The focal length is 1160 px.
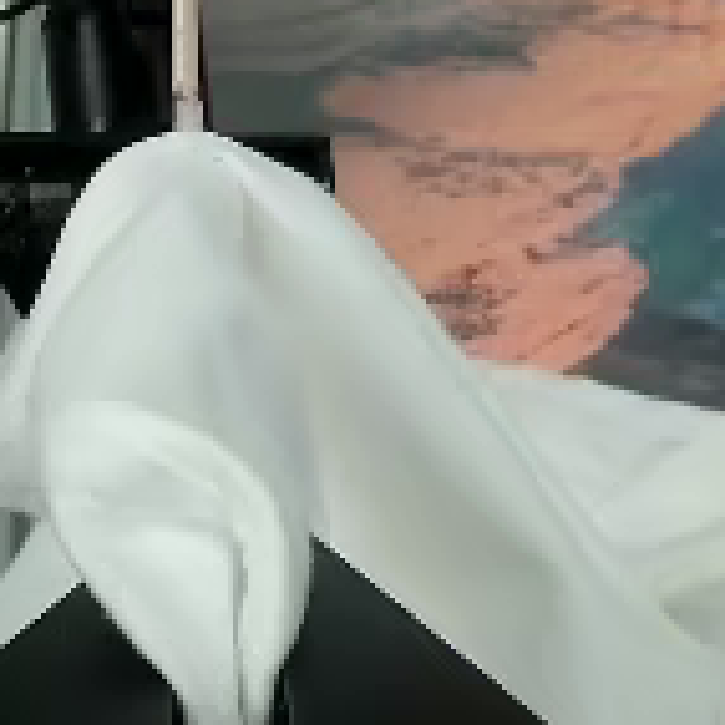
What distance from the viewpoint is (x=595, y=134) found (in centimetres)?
64.1

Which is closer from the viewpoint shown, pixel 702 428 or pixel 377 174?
pixel 702 428

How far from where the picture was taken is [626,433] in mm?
470

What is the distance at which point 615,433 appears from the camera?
0.47 meters

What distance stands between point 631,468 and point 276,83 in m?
0.39

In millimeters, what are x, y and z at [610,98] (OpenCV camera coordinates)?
(136, -146, 666)

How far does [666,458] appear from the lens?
0.45m

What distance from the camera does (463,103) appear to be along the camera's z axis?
2.252ft

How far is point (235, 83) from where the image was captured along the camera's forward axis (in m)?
0.75

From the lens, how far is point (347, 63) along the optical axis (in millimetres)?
745

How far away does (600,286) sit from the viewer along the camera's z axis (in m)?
0.54

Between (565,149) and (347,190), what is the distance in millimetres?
116

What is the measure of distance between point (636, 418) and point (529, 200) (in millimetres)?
168

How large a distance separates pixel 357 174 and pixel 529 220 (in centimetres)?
10.6

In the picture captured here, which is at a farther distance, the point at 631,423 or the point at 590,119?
the point at 590,119

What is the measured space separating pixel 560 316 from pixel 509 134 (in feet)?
0.53

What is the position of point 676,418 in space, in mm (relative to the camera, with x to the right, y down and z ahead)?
(121, 22, 470)

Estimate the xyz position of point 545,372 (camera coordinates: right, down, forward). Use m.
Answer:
(0.076, 0.004, 0.501)

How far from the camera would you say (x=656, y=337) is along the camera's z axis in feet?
1.69

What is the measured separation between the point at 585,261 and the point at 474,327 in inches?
2.63
